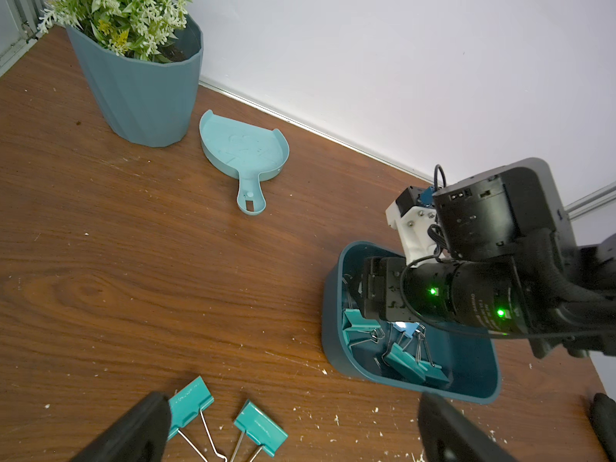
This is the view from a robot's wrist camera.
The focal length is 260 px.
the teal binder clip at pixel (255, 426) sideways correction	Left by 35mm.
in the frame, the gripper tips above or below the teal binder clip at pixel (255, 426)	Above.
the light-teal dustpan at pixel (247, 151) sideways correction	Left by 70mm.
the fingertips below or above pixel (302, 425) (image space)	Above.
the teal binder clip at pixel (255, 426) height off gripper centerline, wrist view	Down by 182mm.
